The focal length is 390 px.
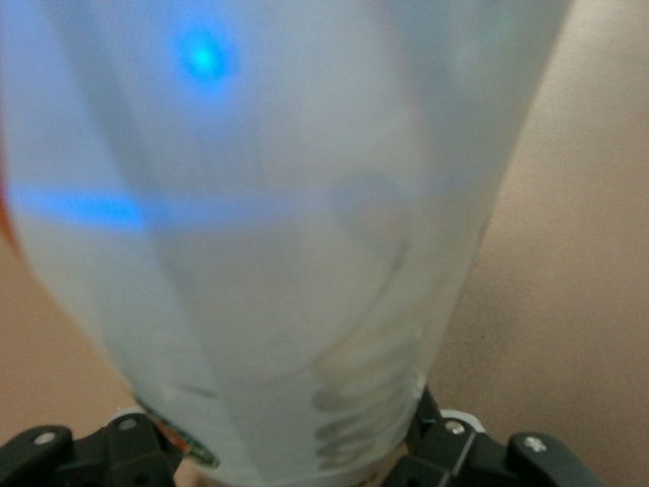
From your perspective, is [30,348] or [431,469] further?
[30,348]

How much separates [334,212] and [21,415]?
0.587 feet

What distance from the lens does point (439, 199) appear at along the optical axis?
0.237m

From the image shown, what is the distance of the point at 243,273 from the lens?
17.5 centimetres

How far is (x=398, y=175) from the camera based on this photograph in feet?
0.691

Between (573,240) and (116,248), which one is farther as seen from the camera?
(573,240)

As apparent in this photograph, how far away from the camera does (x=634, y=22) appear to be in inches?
23.21

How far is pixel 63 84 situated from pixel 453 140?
215mm

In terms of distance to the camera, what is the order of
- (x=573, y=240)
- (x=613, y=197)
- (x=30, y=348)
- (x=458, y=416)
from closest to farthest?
1. (x=458, y=416)
2. (x=30, y=348)
3. (x=573, y=240)
4. (x=613, y=197)

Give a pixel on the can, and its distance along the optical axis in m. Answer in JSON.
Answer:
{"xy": [285, 224], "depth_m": 0.186}

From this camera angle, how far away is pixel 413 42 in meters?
0.204

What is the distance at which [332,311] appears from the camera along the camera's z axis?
0.173 meters

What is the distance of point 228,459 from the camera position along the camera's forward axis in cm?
12.3

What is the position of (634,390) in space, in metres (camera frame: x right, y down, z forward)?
(0.154, 0.072, 0.196)

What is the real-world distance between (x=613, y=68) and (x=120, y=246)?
574 millimetres

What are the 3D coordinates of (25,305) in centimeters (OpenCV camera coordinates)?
(-17.9, 3.4, 23.1)

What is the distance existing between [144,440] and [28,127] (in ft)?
0.570

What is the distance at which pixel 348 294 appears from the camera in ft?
0.595
